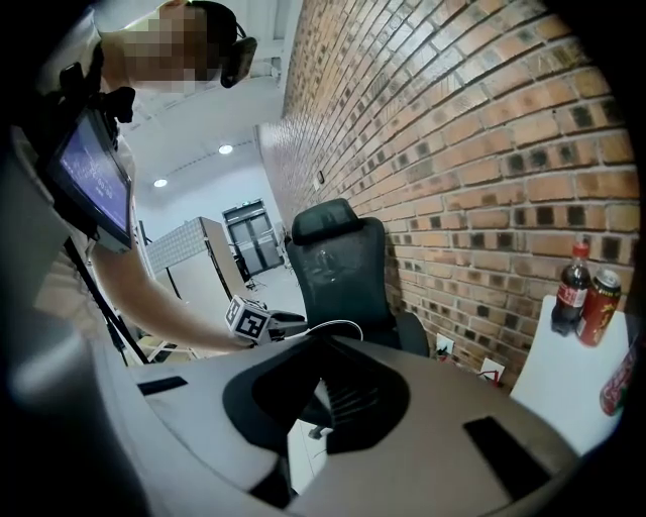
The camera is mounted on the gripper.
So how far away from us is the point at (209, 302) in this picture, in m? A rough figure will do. 2.0 m
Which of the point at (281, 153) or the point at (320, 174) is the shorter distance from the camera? the point at (320, 174)
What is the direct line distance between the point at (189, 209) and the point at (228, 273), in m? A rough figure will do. 4.6 m
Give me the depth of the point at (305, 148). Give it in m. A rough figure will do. 1.2 m
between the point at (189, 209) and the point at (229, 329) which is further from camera the point at (189, 209)
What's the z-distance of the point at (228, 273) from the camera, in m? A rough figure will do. 2.4 m
